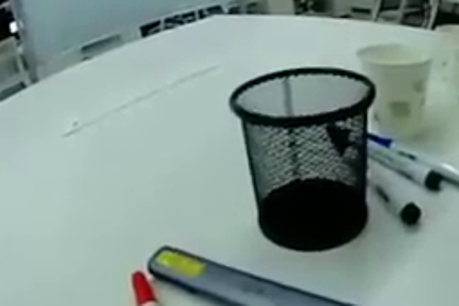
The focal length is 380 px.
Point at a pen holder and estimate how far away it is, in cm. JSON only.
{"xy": [299, 161], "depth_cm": 20.8}
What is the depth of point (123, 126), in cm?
48.5
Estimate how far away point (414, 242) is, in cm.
24.5
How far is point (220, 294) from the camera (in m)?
0.217
